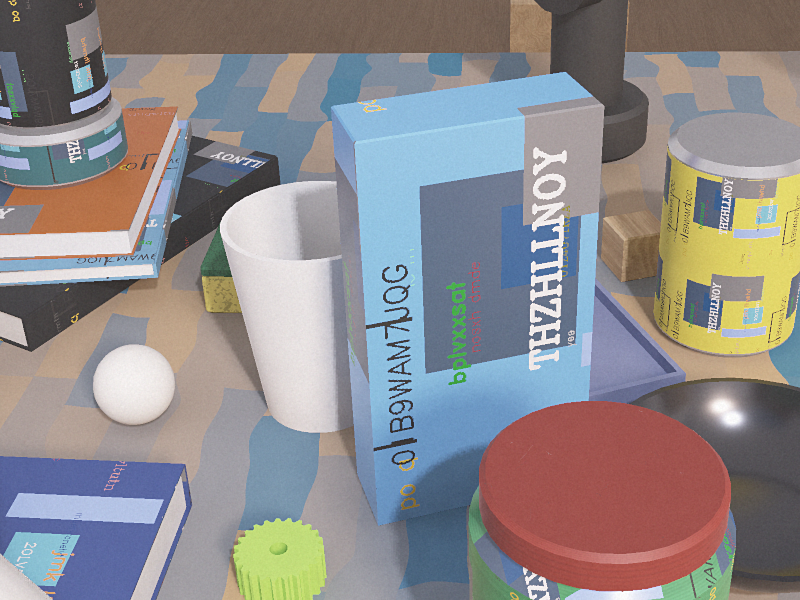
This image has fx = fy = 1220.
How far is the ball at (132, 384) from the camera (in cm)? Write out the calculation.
Real span ≈ 3.9 cm
Edge pixels: (93, 384), (174, 384)
Span in pixels = 174 - 93 = 81 px
Distance = focal length * real span / span in pixels = 1220 * 3.9 / 81 = 58.7 cm
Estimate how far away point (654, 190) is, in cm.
80.7
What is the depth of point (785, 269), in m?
0.614
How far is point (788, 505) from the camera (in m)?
0.535
